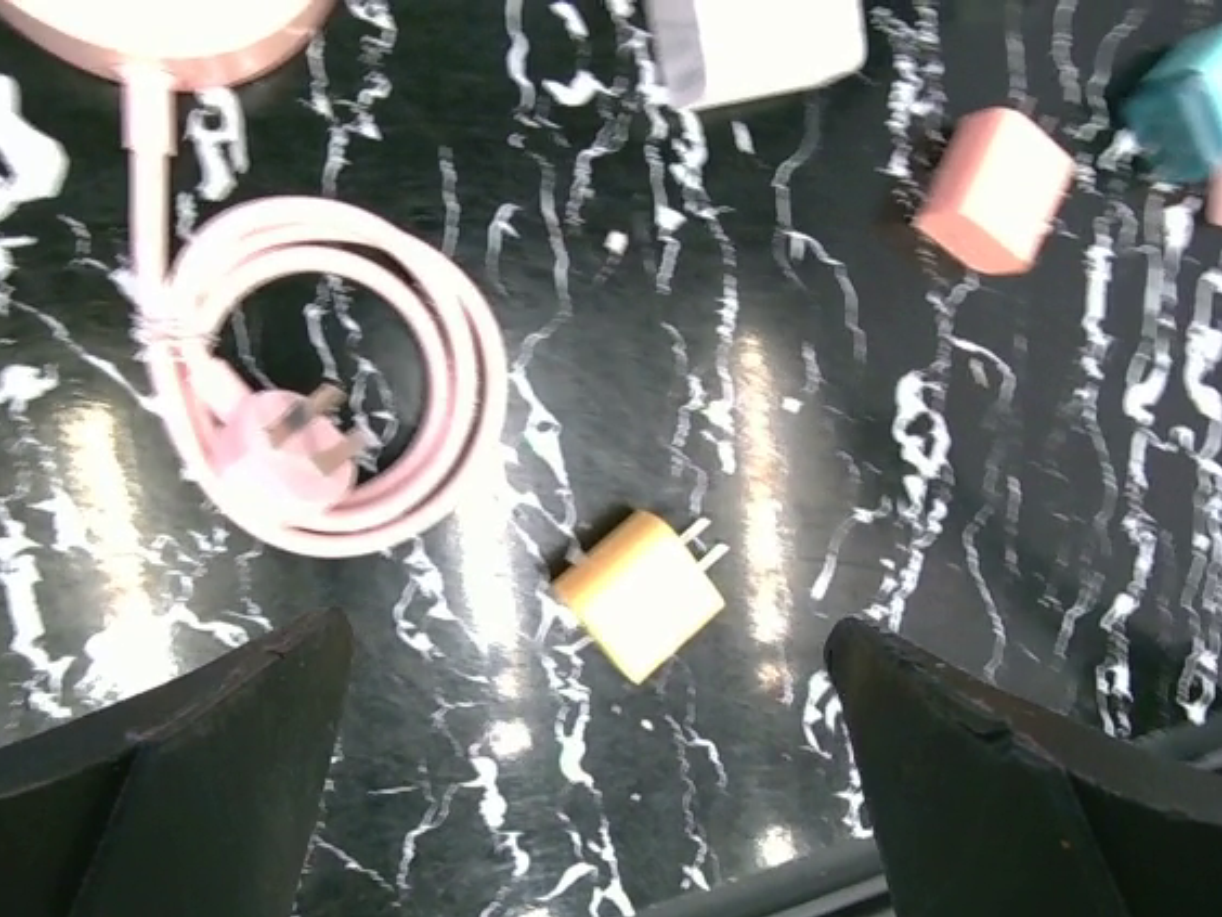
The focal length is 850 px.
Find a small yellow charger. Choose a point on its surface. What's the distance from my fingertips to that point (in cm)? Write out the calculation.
Where the fingertips would meet: pixel (594, 638), depth ~ 14.9 cm
Small yellow charger: pixel (642, 590), depth ~ 28.1 cm
Ahead = object depth - fingertip depth = 28.1 - 14.9 = 13.2 cm
Right of the fingertips ~ 1.4 cm
Down from the fingertips ~ 0.1 cm
Distance = sqrt(ahead**2 + right**2 + down**2) = sqrt(13.2**2 + 1.4**2 + 0.1**2) = 13.3 cm
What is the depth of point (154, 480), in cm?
24.5
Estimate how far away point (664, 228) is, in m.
0.286
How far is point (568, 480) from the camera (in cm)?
29.2
